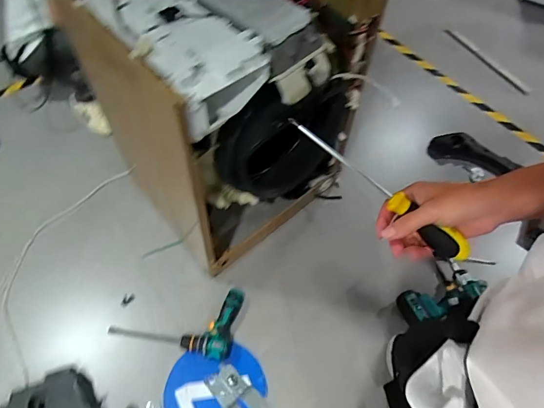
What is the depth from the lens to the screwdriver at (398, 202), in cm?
44.7
